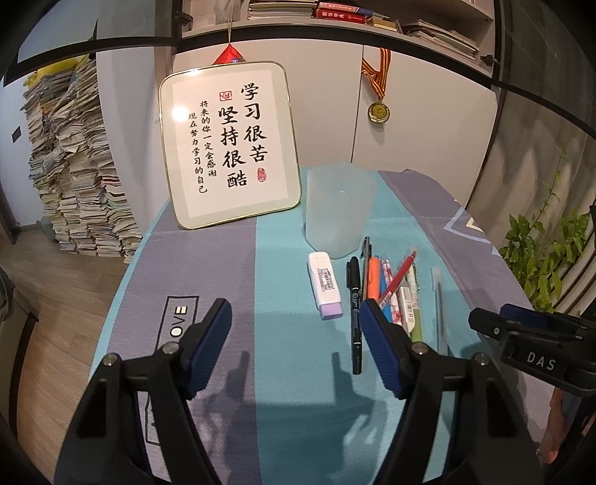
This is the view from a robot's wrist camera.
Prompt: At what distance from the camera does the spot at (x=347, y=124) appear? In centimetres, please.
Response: Around 57.8 cm

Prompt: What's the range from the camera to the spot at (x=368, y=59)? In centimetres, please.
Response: Around 44.3 cm

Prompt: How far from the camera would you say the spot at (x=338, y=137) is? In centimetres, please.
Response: Around 60.6 cm

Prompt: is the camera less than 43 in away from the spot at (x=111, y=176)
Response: Yes

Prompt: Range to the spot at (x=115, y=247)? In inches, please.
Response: Around 35.1 in

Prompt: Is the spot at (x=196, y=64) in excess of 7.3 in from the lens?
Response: Yes

